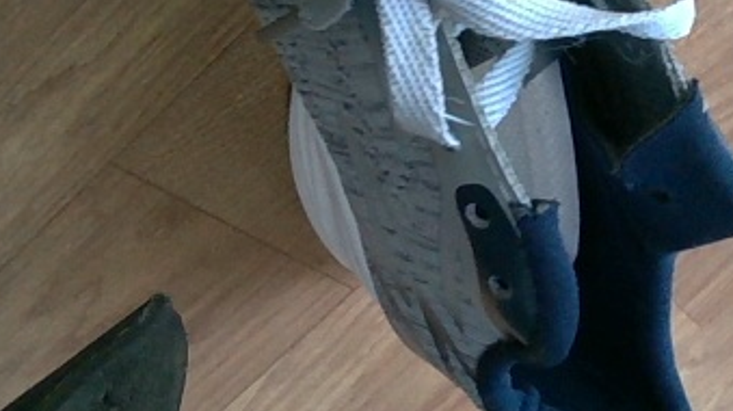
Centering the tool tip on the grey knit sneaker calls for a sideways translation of 5 millimeters to the left.
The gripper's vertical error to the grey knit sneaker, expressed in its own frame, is 8 millimeters up.
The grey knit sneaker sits 132 millimeters from the camera.
